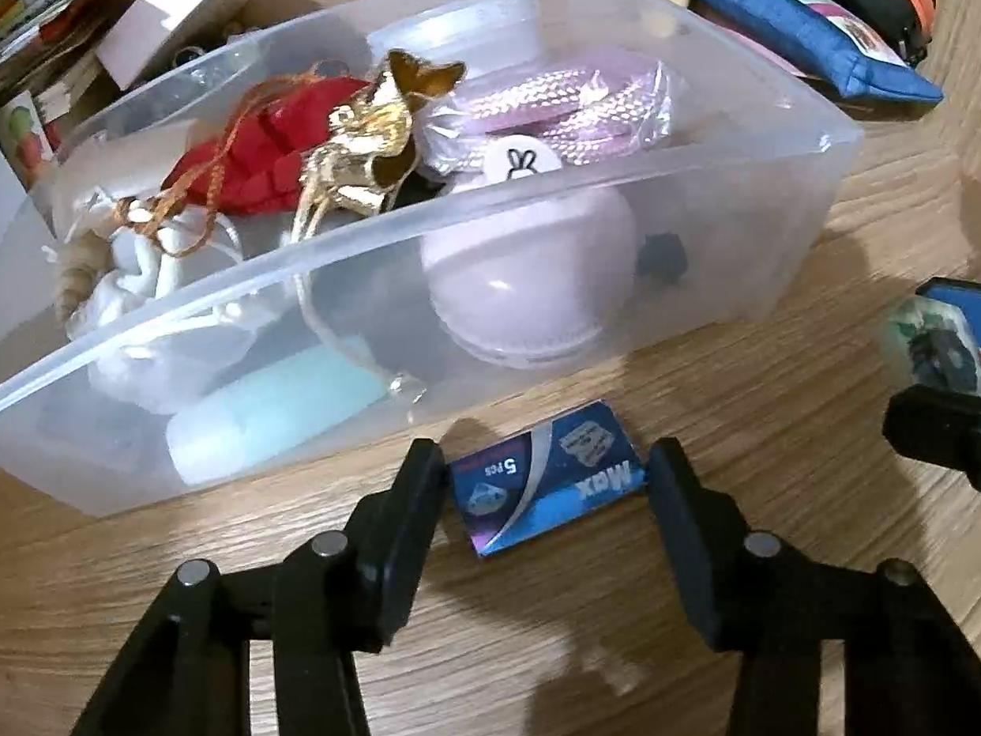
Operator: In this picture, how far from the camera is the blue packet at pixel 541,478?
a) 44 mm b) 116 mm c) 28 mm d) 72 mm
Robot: b)
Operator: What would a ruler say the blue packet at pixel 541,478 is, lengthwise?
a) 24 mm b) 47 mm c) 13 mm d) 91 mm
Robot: b)
